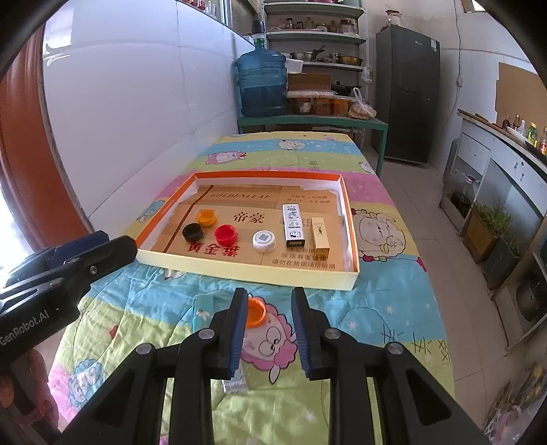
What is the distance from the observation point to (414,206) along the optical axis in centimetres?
122.8

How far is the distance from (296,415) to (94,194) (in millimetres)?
414

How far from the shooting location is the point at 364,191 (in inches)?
15.13

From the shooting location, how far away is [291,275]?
221 millimetres

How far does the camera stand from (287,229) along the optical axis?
28.7cm

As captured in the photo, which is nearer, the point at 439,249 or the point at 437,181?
the point at 439,249

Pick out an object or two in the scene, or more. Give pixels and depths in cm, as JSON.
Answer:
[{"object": "tray", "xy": [349, 274], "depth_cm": 20.5}, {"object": "orange cap", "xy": [255, 312], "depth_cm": 21.1}, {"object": "table", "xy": [393, 308], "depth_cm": 20.1}]

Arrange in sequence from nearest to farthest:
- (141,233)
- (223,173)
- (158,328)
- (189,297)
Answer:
(158,328) < (189,297) < (141,233) < (223,173)

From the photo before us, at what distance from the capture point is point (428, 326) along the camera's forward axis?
0.174 metres

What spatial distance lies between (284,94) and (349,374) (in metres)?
1.216

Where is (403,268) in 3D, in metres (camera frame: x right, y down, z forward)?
(0.178, 0.039, 0.239)

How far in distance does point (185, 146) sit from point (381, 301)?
24.00 inches

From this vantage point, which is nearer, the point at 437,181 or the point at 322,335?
the point at 322,335

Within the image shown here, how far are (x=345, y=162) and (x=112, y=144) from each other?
534 millimetres

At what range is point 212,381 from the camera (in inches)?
6.26

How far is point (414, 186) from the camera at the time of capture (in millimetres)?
1432

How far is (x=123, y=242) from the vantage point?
0.370ft

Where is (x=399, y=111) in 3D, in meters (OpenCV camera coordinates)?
(1.223, -1.223, 1.454)
